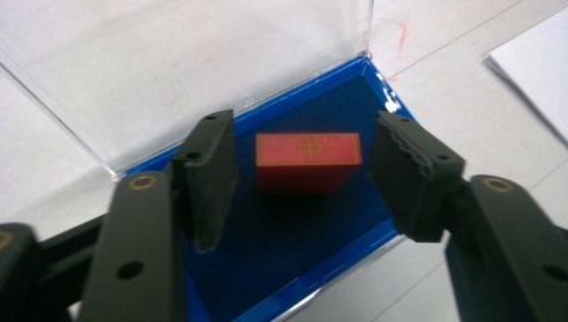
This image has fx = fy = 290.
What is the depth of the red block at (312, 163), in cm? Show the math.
True size: about 3.2 cm
Opposite edges: (256, 163), (361, 163)
Apparent size = 361 - 256 = 105 px
Distance = focal length * true size / apparent size = 290 * 3.2 / 105 = 8.8 cm
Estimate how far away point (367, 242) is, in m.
0.123
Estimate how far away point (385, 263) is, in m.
0.135
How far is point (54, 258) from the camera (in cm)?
6.7
